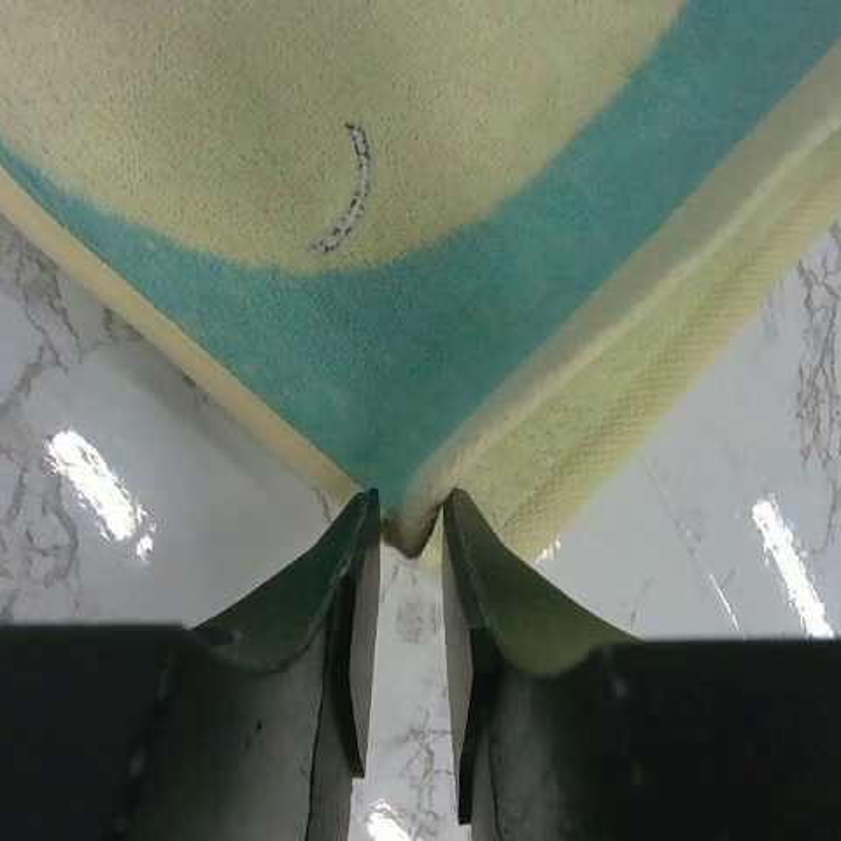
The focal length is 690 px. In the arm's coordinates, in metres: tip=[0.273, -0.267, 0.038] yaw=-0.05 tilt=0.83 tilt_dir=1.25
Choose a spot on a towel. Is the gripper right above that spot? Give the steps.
Towel: at (447, 237)
Going straight down, the gripper lands at: (391, 495)
Offset right in the image ≈ 0.016 m
Offset up in the image ≈ 0.062 m
Image right, in the arm's axes = (cos(yaw), sin(yaw)) = (cos(-0.05), sin(-0.05)) = (0.999, -0.050)
Image up, in the arm's axes = (-sin(yaw), cos(yaw)) = (0.050, 0.999)
Move = offset right × image right + offset up × image up = 0.016 × (0.999, -0.050) + 0.062 × (0.050, 0.999) = (0.019, 0.061) m
Goal = tip + move = (0.273, -0.267) + (0.019, 0.061) = (0.292, -0.206) m
Length of the move = √(0.019² + 0.061²) = 0.064 m
Lined up (within 0.02 m)? 0.064 ≥ 0.02, so no
